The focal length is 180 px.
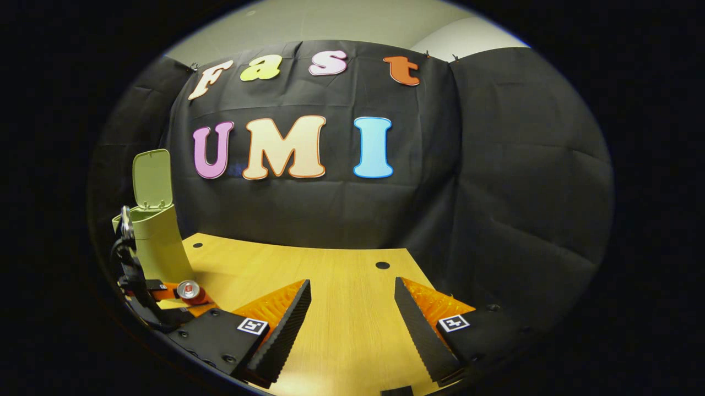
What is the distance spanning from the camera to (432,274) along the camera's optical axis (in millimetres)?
838

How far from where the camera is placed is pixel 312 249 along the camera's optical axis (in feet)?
2.422

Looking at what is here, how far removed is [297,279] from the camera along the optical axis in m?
0.515

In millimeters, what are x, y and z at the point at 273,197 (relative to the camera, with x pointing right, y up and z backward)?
(-346, 24, -717)

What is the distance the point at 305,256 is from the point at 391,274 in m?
0.351

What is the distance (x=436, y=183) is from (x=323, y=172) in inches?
20.46

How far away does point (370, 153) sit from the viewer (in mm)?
724

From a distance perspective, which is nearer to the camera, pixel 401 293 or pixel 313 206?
pixel 401 293

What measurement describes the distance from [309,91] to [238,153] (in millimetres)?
472

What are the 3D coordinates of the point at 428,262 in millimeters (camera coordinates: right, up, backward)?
(405, -361, -827)

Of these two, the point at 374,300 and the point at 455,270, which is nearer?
the point at 374,300

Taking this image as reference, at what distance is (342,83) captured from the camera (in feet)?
2.207

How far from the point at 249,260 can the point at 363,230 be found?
51.4 centimetres

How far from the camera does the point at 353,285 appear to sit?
512 mm

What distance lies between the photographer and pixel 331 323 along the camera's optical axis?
33.7cm

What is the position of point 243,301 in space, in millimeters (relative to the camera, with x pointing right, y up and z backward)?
(-310, -320, -350)

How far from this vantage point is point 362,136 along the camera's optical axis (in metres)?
0.712

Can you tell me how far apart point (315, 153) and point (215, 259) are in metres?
0.667

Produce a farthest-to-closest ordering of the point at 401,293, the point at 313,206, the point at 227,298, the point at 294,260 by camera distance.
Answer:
the point at 313,206, the point at 294,260, the point at 227,298, the point at 401,293

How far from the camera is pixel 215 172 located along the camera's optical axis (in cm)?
64.3

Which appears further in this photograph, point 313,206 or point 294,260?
point 313,206

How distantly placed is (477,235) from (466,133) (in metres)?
0.571

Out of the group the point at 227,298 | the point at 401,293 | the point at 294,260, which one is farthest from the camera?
the point at 294,260
